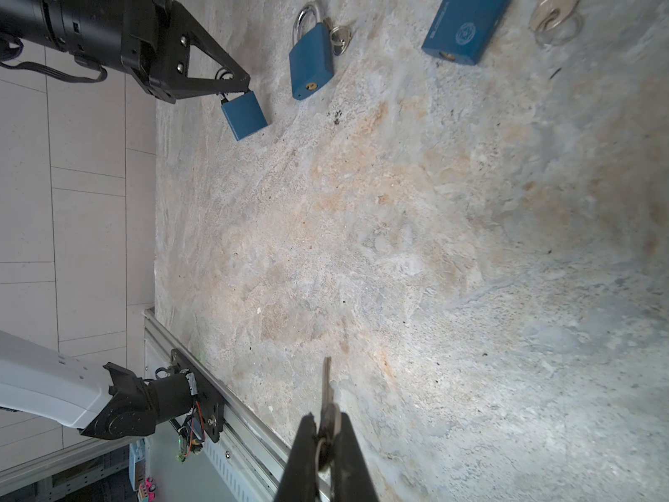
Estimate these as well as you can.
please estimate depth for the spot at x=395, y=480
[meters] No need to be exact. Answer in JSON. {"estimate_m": 0.21}
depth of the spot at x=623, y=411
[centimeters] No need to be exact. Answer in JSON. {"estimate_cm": 14}
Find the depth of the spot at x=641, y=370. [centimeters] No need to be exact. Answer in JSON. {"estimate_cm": 13}
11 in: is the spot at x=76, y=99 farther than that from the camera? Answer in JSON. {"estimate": true}
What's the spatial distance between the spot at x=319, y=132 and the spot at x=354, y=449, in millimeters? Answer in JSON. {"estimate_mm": 253}
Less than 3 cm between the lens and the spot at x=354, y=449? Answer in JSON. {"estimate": false}
